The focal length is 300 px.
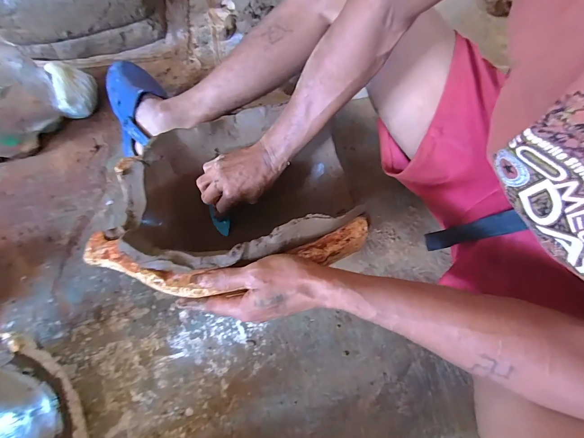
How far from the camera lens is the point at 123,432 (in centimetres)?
42.5

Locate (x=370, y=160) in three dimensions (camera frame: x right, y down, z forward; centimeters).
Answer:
(15.4, -11.4, 58.7)

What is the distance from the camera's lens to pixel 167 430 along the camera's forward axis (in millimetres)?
423

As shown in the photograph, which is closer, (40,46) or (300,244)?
(300,244)

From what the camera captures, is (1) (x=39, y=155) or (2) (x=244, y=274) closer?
(2) (x=244, y=274)

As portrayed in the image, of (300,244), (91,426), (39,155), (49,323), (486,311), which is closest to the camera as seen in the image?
(486,311)

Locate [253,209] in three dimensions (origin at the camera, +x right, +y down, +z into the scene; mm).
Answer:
(-69, -17, 537)

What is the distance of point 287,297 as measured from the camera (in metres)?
0.30

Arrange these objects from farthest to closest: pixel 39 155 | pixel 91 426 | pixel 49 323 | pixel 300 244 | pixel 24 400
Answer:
pixel 39 155, pixel 49 323, pixel 91 426, pixel 24 400, pixel 300 244

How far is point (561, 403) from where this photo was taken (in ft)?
0.78

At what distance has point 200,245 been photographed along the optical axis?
1.571ft

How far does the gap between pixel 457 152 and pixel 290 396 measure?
1.386ft

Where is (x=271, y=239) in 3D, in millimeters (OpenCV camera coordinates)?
(-22, 22, 325)

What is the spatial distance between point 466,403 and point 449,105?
41.8cm

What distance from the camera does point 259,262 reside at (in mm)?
299

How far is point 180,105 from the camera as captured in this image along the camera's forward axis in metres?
0.53

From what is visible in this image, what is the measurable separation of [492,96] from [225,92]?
40.1 cm

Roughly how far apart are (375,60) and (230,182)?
9.79 inches

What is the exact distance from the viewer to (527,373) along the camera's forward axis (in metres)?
0.24

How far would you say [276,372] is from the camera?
45.0 centimetres

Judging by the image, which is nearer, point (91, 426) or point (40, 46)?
point (91, 426)

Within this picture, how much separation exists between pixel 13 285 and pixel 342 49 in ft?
2.16

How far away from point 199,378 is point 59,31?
0.84m
